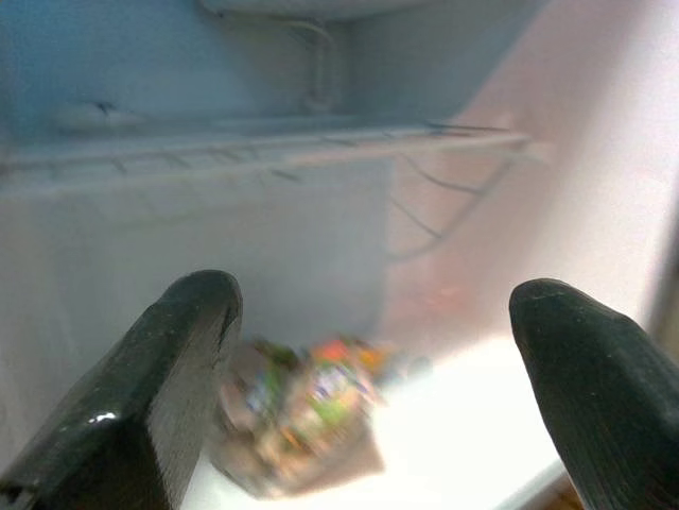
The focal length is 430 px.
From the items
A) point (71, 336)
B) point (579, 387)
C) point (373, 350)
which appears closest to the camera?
point (579, 387)

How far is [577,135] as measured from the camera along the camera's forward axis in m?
0.304

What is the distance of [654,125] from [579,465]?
0.271m

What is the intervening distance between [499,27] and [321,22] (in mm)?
213

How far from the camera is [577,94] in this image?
29.7 cm

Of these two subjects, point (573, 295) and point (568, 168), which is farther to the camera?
point (568, 168)

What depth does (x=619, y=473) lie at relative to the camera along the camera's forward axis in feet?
0.209

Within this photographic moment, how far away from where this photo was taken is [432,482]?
254 millimetres

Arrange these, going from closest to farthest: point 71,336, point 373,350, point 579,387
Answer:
point 579,387 < point 71,336 < point 373,350

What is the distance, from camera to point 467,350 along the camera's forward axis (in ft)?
1.238

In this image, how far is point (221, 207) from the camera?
31.0 cm

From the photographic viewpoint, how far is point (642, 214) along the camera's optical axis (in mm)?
284

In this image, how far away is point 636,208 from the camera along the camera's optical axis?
286mm

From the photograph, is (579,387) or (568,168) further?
(568,168)

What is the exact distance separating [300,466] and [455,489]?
92mm

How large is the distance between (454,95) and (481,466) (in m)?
0.295

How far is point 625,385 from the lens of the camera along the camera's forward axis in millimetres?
63

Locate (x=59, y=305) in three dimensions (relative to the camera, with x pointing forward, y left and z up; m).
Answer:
(0.260, 0.171, -0.031)

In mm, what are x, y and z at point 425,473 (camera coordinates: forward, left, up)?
(260, -50, -132)

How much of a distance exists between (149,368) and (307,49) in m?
0.476

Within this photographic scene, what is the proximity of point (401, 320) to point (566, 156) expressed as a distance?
0.201 metres

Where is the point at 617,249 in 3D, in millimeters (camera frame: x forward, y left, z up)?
(302, -193, 3)

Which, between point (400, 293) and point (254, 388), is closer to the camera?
point (254, 388)
